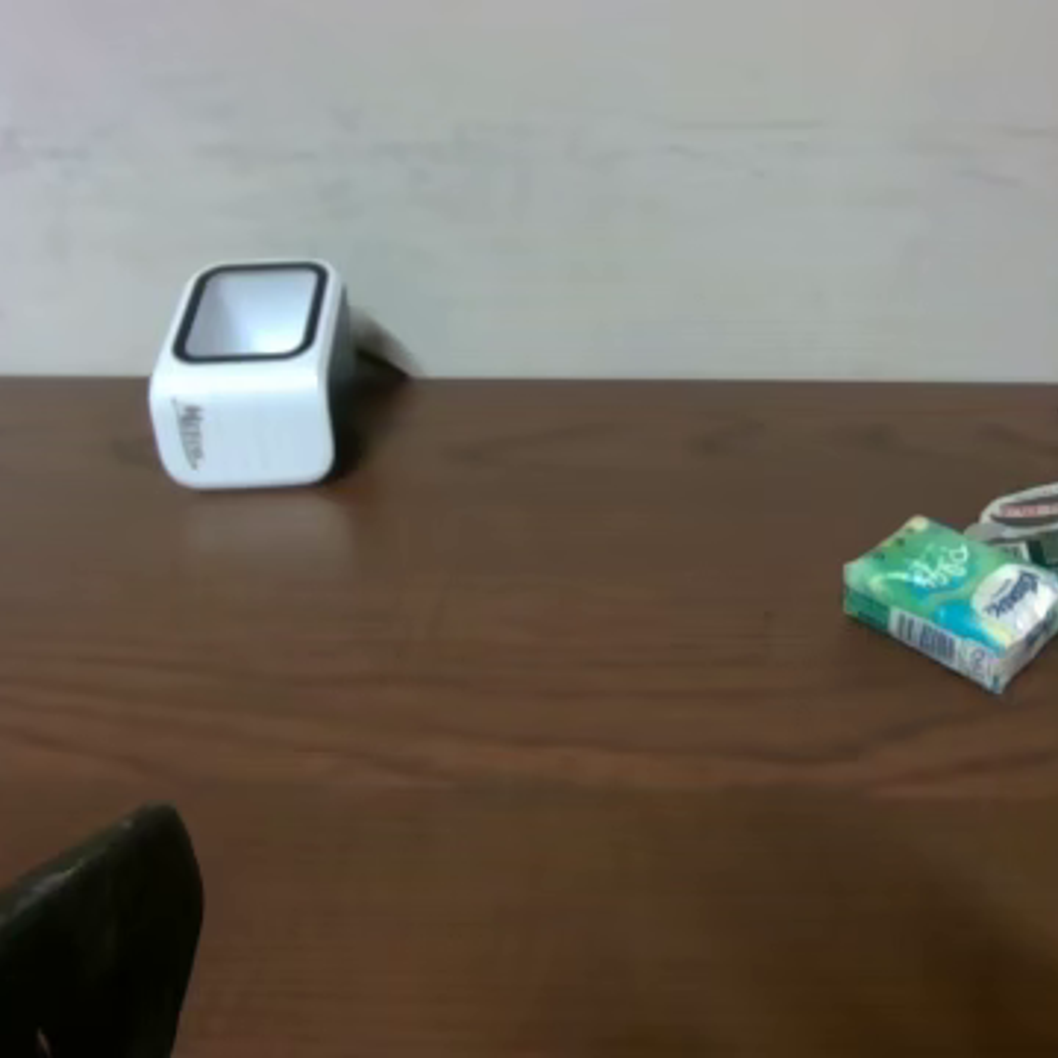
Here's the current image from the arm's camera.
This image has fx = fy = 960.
the green packet at (968, 603) end-to-end length (mm) = 75
sensor-to-green packet at (968, 603) distance (mm) = 365
